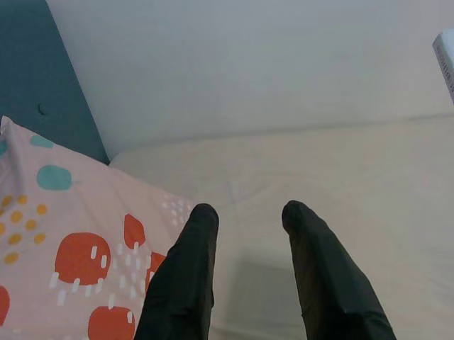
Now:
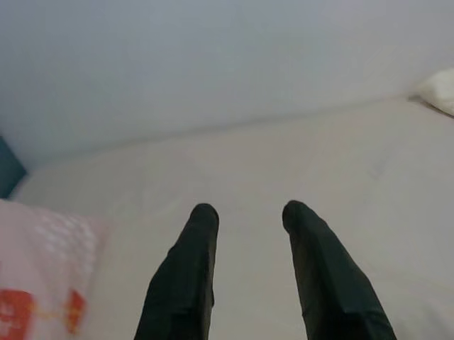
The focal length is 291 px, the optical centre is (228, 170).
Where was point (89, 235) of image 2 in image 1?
hidden
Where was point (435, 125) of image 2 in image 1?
out of view
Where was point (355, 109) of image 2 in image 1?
[426, 119]
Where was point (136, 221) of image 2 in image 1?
[230, 207]
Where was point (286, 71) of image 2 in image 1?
[366, 78]
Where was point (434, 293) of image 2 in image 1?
out of view
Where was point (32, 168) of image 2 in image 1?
[117, 152]
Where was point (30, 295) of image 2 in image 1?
hidden
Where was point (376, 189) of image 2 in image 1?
out of view
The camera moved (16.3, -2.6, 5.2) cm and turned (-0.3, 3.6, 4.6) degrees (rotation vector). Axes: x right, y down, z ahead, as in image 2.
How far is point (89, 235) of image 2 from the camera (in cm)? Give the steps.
Same point in image 1: hidden, so can't triangulate
Depth ≈ 54.8 cm
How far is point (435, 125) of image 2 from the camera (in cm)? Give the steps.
Same point in image 1: out of view, so can't triangulate
Depth ≈ 78.7 cm
